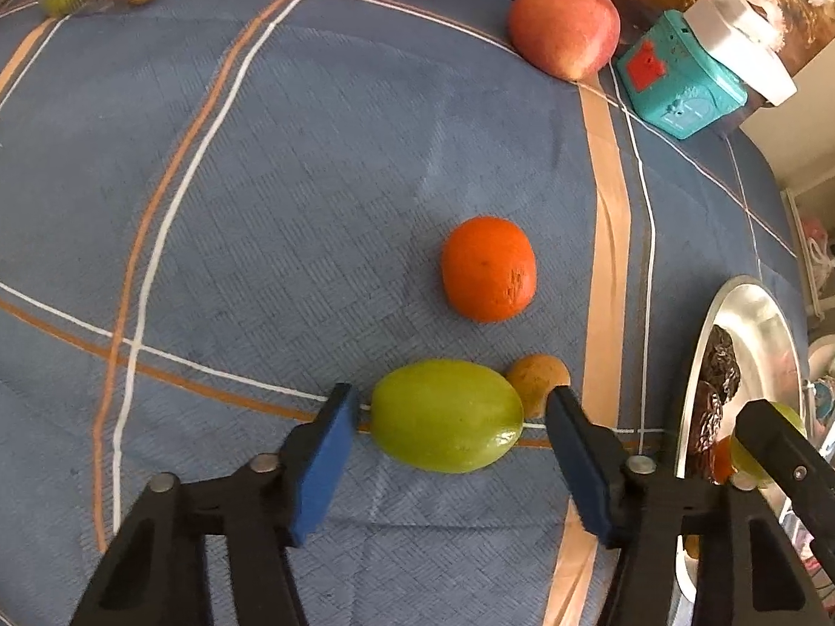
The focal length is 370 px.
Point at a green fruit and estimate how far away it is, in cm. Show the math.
Pixel: (440, 416)
Opposite edges: (370, 408), (522, 423)
Apparent span = sqrt((522 - 370)^2 + (423 - 408)^2) = 153 px
Actual span: about 4.8 cm
Distance = focal length * actual span / apparent span = 370 * 4.8 / 153 = 11.6 cm
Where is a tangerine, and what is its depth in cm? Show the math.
Pixel: (488, 254)
Opposite edges: (489, 216), (489, 322)
Apparent span = 322 - 216 = 106 px
Actual span: about 3.7 cm
Distance = focal length * actual span / apparent span = 370 * 3.7 / 106 = 12.9 cm
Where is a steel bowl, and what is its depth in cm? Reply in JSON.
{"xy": [743, 309], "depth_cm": 21.1}
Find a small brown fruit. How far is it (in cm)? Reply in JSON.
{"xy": [534, 374], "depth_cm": 13.2}
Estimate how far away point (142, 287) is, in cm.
10.5
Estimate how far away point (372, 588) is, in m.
0.108
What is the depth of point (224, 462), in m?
0.103
